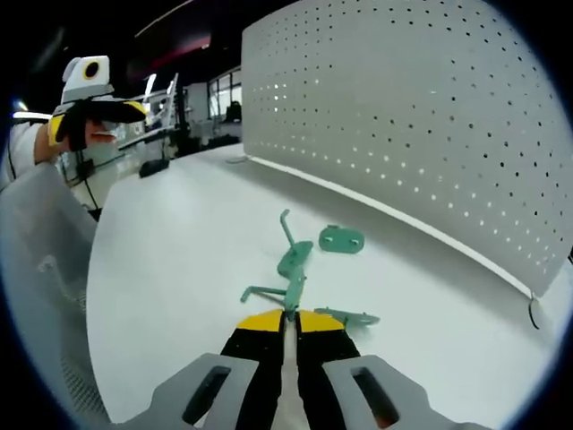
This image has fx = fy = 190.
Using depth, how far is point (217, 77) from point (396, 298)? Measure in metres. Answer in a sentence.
As the crow flies, point (217, 77) to point (396, 298) is 5.988m.
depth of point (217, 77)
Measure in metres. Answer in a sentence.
Measured from the camera, point (217, 77) is 3.911m away.
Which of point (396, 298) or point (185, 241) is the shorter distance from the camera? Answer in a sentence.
Of point (396, 298) and point (185, 241), the shallower in depth is point (396, 298).
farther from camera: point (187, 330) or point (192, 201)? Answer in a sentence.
Seen from the camera, of point (187, 330) and point (192, 201) the further one is point (192, 201).
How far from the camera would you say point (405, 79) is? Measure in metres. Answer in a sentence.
In camera coordinates, point (405, 79) has a depth of 0.148m.
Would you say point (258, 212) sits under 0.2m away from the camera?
no
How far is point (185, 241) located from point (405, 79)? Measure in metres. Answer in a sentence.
The 3D distance between point (185, 241) and point (405, 79) comes to 0.323m.
